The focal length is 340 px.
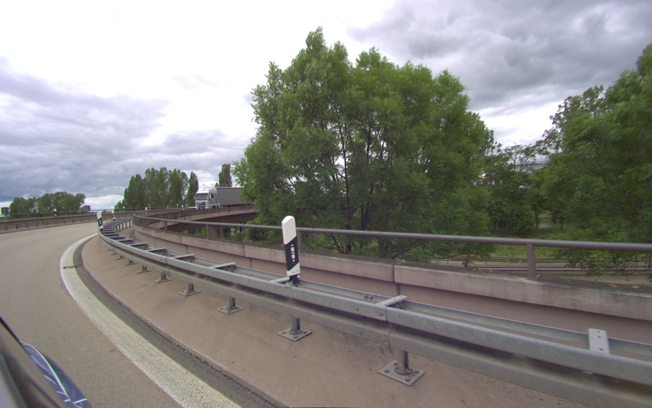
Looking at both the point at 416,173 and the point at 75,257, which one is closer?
the point at 416,173

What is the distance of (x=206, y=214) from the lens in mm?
43556

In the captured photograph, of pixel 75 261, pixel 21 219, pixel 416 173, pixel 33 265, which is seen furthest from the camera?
pixel 21 219

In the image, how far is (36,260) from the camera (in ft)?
33.1

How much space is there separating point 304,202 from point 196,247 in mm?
2877

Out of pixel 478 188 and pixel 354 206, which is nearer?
pixel 354 206

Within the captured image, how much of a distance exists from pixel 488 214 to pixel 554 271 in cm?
1475

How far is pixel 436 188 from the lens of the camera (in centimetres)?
697

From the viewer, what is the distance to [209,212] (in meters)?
44.4

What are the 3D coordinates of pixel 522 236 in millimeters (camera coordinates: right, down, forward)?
(1770, 291, 2982)

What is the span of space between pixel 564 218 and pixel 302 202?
5376 cm

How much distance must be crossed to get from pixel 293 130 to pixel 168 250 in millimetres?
5363

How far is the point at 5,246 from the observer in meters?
14.0

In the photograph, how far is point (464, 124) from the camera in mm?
9224

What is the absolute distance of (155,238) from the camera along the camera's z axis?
414 inches

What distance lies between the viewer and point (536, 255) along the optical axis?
297 centimetres

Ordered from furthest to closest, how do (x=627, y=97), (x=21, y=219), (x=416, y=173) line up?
1. (x=21, y=219)
2. (x=627, y=97)
3. (x=416, y=173)

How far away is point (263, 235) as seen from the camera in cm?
7955

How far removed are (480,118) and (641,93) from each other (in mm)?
3416

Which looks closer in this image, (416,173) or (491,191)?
(416,173)

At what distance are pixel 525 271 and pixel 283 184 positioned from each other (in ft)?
61.8

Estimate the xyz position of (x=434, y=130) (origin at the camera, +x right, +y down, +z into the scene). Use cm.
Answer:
(243, -151, 724)

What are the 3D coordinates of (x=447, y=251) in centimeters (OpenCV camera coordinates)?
(273, 103, 733)
